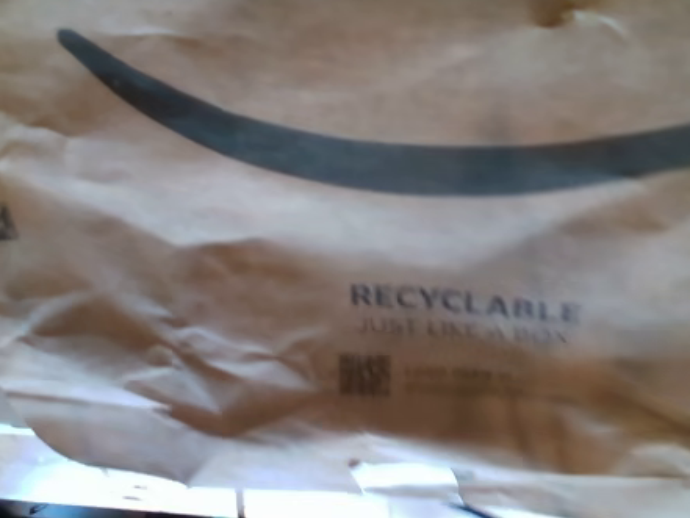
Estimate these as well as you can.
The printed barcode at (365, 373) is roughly two centimetres across.
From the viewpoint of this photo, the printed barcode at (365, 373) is forty-two centimetres away.
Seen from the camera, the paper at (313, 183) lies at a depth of thirty-four centimetres.
